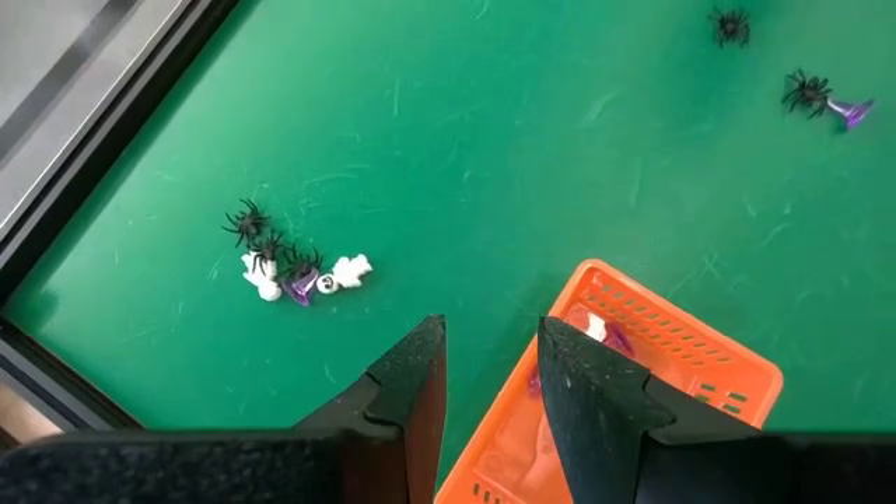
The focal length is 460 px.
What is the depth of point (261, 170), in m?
0.315
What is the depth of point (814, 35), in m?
0.305
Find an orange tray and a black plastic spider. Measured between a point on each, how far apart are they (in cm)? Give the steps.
Orange tray: at (508, 471), depth ~ 26.9 cm
Black plastic spider: at (807, 95), depth ~ 29.8 cm
Offset in the image plane ~ 31.0 cm
Depth offset = 29.8 - 26.9 = 2.9 cm
Distance = sqrt(offset in the image plane**2 + depth offset**2) = sqrt(31.0**2 + 2.9**2) = 31.1 cm
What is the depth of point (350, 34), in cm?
32.7
